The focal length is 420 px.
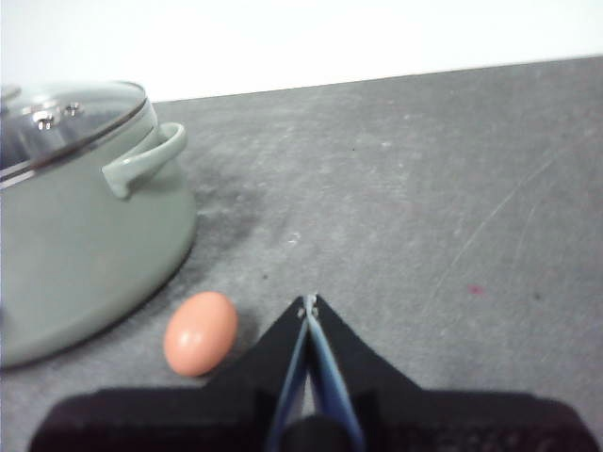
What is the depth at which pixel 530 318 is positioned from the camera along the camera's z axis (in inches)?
10.37

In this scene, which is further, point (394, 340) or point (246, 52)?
point (246, 52)

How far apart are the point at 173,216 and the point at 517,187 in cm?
30.1

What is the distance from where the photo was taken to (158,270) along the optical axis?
334 millimetres

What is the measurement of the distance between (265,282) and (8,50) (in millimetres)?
946

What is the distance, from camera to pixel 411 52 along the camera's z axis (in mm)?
714

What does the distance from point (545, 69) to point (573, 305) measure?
1.629 ft

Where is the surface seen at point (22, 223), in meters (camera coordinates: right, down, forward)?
(-0.170, -0.001, 0.253)

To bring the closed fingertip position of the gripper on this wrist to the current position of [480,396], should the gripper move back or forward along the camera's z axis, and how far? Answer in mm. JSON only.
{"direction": "back", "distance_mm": 77}

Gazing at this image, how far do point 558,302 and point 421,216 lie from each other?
134 millimetres

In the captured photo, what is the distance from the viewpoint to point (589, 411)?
0.691ft

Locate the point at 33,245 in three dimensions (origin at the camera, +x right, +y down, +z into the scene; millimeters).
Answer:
(-168, 13, 260)

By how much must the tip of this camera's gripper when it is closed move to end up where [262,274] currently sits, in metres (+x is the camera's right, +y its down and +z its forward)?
(-0.038, 0.015, 0.218)

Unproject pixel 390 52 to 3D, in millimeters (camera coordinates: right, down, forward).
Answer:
(138, -293, 723)

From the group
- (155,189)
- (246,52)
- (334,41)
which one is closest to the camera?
(155,189)

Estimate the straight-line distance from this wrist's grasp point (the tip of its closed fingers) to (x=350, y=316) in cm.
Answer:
16.6

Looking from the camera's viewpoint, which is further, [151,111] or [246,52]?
[246,52]

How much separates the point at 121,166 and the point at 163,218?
6.2 centimetres

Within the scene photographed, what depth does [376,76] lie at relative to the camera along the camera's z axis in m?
0.753

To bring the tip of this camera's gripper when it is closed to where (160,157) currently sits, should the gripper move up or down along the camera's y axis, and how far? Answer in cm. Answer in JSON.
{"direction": "up", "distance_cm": 7.1}

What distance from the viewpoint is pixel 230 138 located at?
63.7 centimetres

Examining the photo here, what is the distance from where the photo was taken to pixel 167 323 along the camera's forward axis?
0.324m

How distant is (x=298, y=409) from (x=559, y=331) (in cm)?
21.1

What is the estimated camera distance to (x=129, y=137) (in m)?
0.302

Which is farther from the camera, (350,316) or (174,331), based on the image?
(350,316)

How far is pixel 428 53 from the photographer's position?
2.324ft

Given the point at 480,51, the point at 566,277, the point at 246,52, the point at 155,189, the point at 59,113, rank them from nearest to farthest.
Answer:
the point at 566,277 < the point at 155,189 < the point at 59,113 < the point at 480,51 < the point at 246,52
